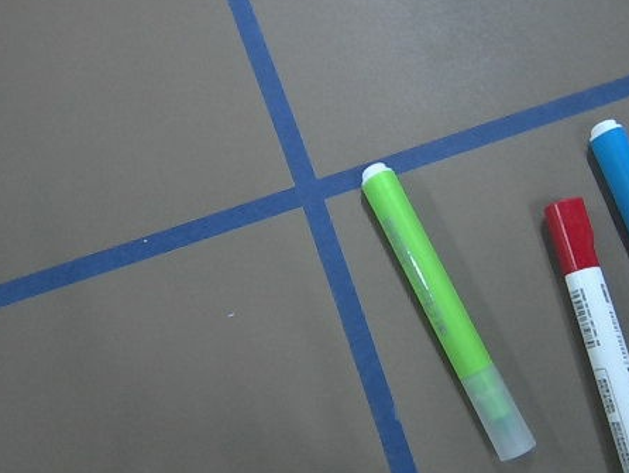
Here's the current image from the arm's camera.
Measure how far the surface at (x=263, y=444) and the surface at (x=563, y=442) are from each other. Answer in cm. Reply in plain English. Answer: That's roughly 12 centimeters.
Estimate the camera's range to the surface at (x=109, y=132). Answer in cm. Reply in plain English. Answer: It's 31 centimeters away.
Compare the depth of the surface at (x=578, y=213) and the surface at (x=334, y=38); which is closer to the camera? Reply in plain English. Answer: That's the surface at (x=578, y=213).
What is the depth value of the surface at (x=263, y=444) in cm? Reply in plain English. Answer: It's 27 centimeters away.
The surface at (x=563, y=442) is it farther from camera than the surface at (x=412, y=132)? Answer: nope
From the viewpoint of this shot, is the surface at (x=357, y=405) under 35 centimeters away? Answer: yep
